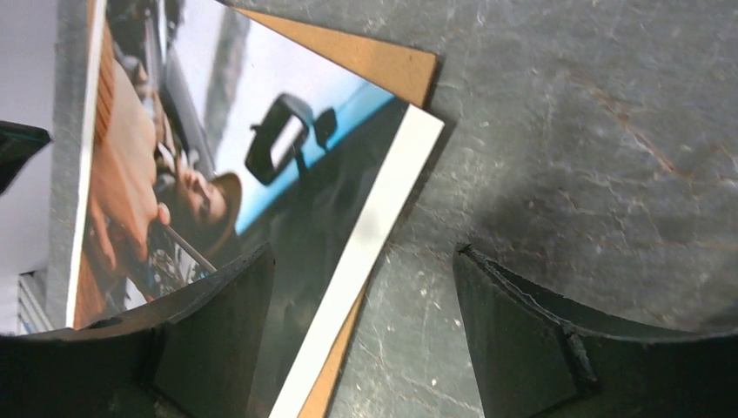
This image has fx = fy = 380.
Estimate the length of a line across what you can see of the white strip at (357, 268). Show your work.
Actual size ≈ 1.6 cm
Edge pixels: (339, 260), (368, 274)
Apparent size = √((368 − 339)² + (274 − 260)²) = 32 px
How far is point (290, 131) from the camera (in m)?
0.191
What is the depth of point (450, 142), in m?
0.149
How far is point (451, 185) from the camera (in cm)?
15.1
